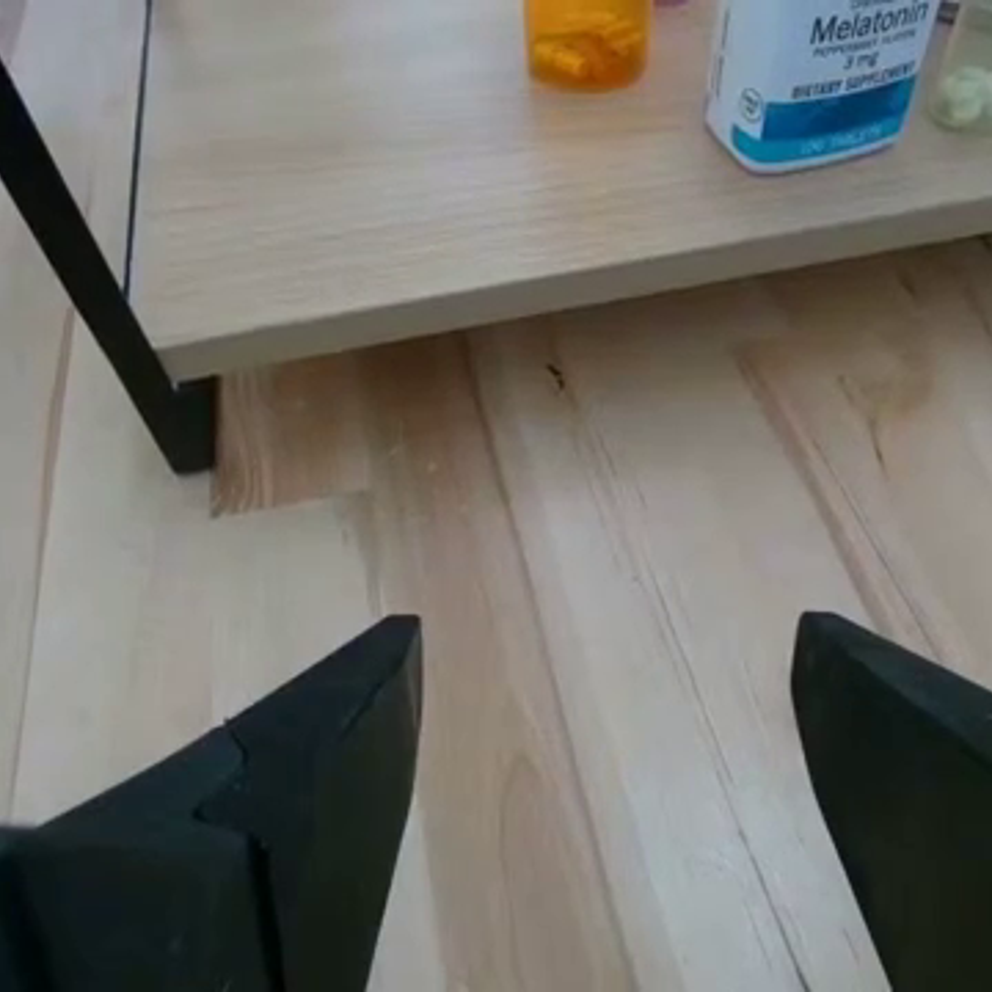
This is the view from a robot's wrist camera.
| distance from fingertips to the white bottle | 6.8 inches |
